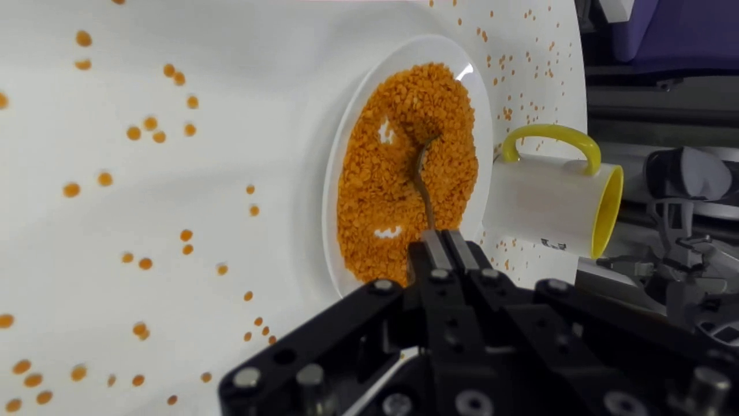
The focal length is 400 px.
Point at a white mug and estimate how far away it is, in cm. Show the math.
Position in the image: (555, 195)
Edge pixels: (539, 243), (573, 129)
Size in pixels = √((573 - 539)² + (243 - 129)²) = 119 px
Actual size ≈ 9.9 cm
Depth = focal length × actual size / size in pixels = 400 × 9.9 / 119 = 33.3 cm
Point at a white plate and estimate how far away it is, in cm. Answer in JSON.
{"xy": [432, 48], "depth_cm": 23.6}
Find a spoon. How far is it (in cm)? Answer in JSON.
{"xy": [422, 155], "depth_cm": 24.9}
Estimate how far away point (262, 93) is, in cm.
17.4
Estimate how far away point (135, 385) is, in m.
0.158
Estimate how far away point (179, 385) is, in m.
0.172
